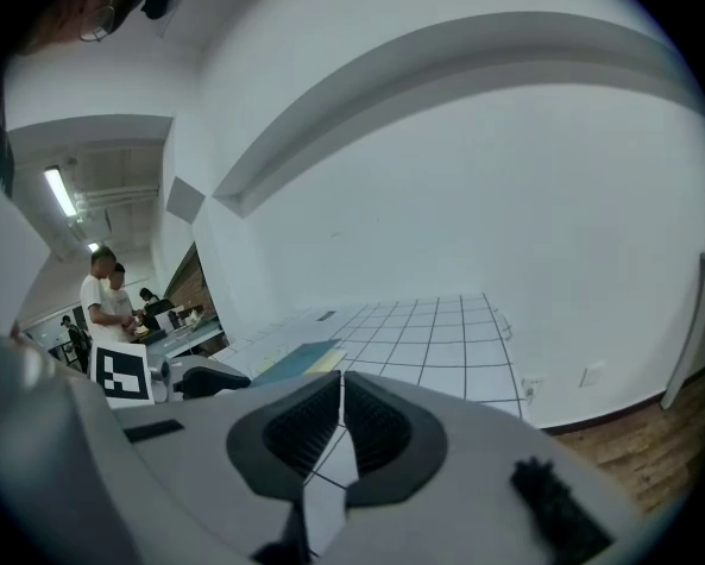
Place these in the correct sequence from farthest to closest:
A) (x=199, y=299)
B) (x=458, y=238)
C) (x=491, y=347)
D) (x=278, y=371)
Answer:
(x=199, y=299) → (x=458, y=238) → (x=278, y=371) → (x=491, y=347)

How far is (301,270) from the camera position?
0.786 meters

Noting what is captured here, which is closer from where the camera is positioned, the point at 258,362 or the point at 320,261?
the point at 258,362

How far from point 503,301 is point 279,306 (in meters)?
0.980

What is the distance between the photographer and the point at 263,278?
3.101 feet

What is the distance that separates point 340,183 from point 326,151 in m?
0.142

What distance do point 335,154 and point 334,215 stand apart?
0.225m

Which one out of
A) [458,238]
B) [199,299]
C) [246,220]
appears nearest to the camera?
[458,238]

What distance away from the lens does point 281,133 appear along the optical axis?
1.718ft

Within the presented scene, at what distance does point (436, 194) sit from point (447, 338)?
388 mm

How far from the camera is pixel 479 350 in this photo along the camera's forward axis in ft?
0.867

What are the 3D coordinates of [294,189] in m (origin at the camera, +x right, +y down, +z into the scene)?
(-0.241, -0.388, 0.676)

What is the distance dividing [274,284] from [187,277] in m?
1.990

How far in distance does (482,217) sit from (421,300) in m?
0.304

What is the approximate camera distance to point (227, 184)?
0.713 metres

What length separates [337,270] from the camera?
69.6 centimetres

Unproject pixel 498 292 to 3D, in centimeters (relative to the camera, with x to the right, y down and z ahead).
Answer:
(43.1, 2.9, 44.9)

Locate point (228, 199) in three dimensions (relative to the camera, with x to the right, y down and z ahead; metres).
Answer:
(-0.685, -0.465, 0.821)

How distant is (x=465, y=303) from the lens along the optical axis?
442 mm

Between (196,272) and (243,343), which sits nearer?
(243,343)

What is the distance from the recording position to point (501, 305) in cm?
45.3

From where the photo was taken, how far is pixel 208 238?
0.801 metres

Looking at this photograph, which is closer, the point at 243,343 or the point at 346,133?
the point at 346,133
